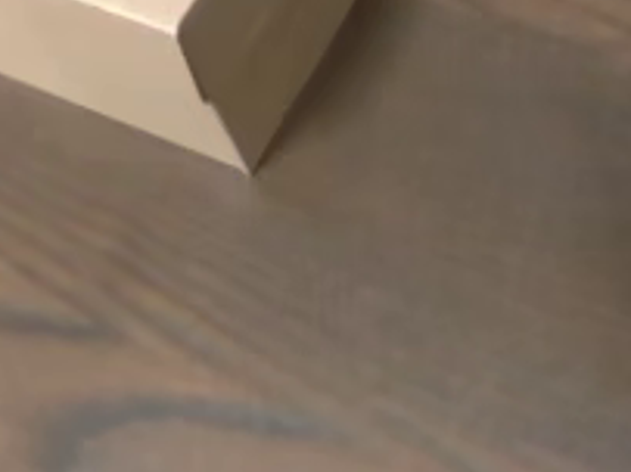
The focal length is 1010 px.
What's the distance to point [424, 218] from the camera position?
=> About 376 mm
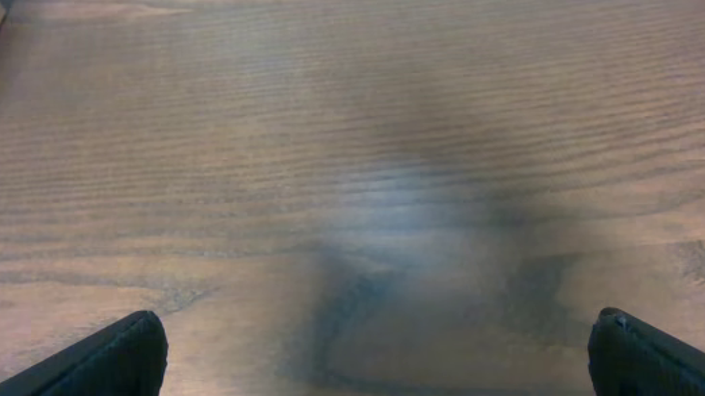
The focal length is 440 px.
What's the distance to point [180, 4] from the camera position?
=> About 280 mm
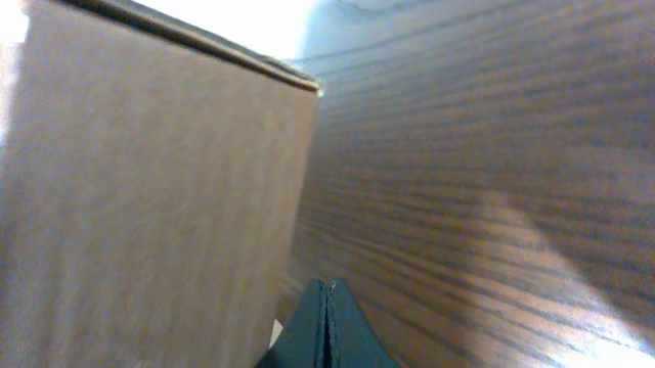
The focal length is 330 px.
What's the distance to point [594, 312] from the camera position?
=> About 96 mm
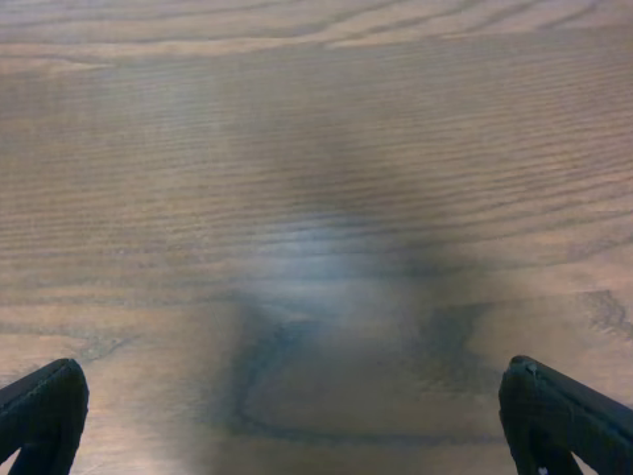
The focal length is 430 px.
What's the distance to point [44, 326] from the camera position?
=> About 184 mm
